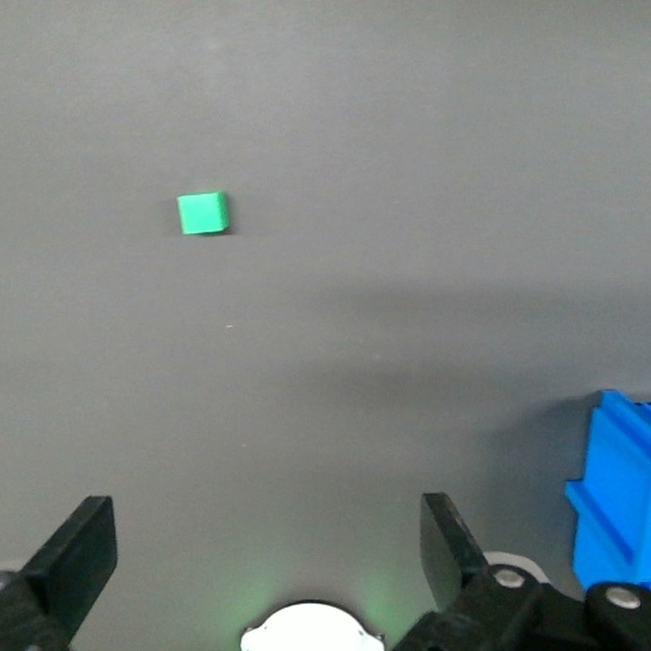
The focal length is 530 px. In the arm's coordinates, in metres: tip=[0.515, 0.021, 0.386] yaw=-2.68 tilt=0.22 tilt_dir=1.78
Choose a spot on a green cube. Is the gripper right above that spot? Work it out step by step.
Green cube: at (204, 213)
Spot straight below the gripper: (313, 278)
Gap right in the image ≈ -0.100 m
Gap up in the image ≈ 0.069 m
Image right, in the arm's axes = (cos(yaw), sin(yaw)) = (cos(-2.68), sin(-2.68)) = (-0.895, -0.445)
Image up, in the arm's axes = (-sin(yaw), cos(yaw)) = (0.445, -0.895)
Move = gap right · image right + gap up · image up = -0.100 · (-0.895, -0.445) + 0.069 · (0.445, -0.895) = (0.120, -0.017) m
Target = tip + move = (0.515, 0.021) + (0.120, -0.017) = (0.635, 0.004) m
Length of the move = √(0.120² + (-0.017)²) = 0.121 m
Lined up (within 0.02 m)? 0.121 ≥ 0.02, so no
